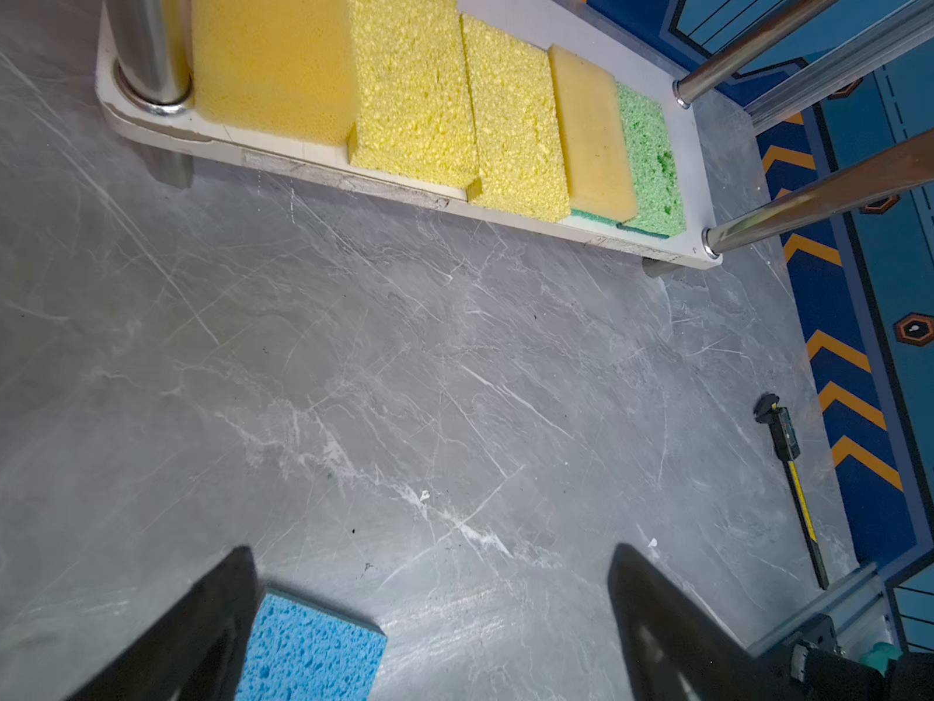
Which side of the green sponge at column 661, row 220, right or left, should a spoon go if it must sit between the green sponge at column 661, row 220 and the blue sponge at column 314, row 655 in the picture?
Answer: left
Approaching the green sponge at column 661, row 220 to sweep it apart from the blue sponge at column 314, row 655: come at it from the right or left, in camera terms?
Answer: left
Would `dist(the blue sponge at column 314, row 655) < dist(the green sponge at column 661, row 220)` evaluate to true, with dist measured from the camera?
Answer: yes
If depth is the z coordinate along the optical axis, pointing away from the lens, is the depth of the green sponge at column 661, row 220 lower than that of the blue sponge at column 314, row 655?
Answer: no
